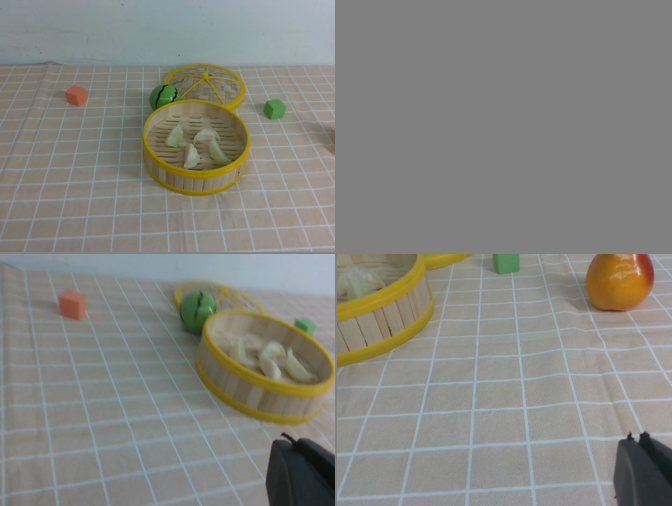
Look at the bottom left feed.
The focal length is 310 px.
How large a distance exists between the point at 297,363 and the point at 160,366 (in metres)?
0.223

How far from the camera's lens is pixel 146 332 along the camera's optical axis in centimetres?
58.5

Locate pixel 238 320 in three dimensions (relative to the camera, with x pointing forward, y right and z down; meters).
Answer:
(0.600, 0.134, -0.113)

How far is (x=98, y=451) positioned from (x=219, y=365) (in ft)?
0.716

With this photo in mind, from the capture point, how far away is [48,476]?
0.329m

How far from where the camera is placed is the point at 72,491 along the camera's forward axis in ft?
1.058

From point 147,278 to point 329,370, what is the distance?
47.5cm

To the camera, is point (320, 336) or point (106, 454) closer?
point (106, 454)

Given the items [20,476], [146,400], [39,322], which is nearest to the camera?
[20,476]

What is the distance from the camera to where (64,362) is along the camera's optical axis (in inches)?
18.49

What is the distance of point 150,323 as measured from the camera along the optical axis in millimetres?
613

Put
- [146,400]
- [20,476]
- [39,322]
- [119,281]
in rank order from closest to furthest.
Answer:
1. [20,476]
2. [146,400]
3. [39,322]
4. [119,281]

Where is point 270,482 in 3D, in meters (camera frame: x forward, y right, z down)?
(0.114, 0.037, 0.037)

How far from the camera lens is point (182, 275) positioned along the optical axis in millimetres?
819

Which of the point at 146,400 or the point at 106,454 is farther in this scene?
the point at 146,400

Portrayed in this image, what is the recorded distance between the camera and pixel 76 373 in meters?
0.458

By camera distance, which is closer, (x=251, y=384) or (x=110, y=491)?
(x=110, y=491)

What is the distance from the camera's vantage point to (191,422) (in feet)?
1.431

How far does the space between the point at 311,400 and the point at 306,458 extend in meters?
0.399

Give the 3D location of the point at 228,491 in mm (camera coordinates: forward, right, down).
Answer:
(366, 71, 130)

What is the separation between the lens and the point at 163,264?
31.00 inches

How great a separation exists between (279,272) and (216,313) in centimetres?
45.4

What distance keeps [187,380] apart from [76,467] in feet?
0.750
